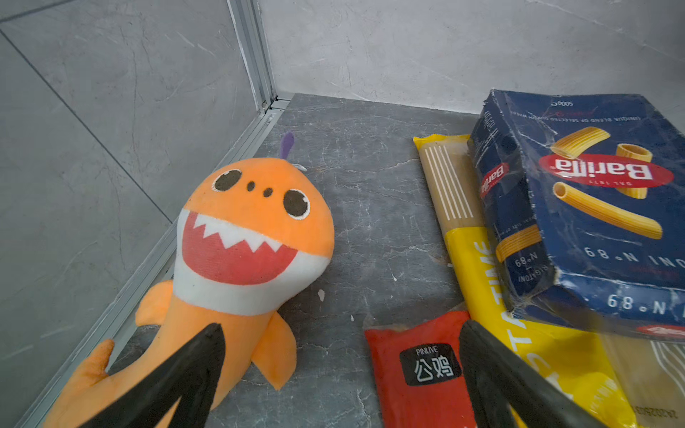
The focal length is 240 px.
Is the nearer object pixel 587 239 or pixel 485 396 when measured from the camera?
pixel 485 396

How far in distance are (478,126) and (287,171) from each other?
20.3 centimetres

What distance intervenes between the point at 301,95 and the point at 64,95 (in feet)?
0.994

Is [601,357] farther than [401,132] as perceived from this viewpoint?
No

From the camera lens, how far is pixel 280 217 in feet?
0.547

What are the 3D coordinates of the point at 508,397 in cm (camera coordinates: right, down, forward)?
(4.9, 5.4, 7.1)

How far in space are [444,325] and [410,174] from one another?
0.593 ft

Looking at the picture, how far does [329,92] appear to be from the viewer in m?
0.458

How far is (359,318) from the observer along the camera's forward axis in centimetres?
21.0

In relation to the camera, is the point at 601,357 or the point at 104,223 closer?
the point at 601,357

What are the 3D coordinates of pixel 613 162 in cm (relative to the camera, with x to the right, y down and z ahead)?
(21.6, -3.0, 19.0)

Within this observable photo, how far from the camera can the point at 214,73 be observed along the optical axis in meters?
0.359

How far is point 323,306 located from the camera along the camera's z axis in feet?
0.707

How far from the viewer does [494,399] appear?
8.1 cm

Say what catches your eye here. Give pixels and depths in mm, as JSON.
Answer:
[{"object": "orange plush shark", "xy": [241, 237], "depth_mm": 157}]

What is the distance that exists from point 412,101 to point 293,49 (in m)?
0.228

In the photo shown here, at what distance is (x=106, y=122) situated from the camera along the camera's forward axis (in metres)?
0.235

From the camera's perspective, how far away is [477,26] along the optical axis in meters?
0.340
